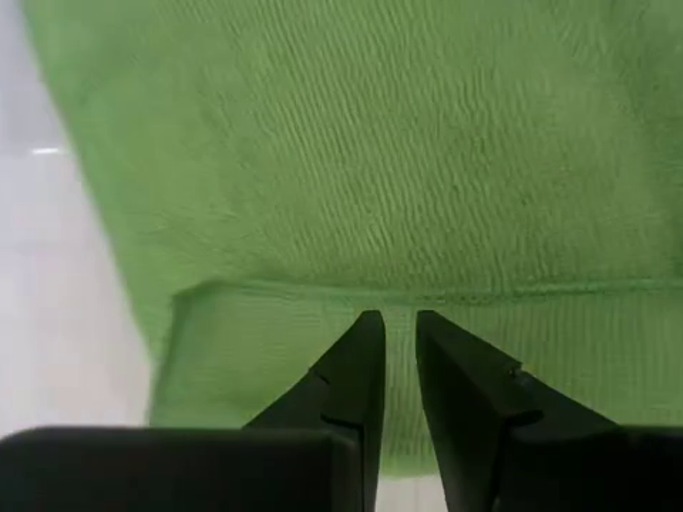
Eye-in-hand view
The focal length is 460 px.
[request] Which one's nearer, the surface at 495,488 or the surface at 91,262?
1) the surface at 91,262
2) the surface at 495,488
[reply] 2
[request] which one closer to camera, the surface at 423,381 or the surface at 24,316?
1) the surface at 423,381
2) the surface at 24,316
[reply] 1
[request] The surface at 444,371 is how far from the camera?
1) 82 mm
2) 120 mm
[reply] 1
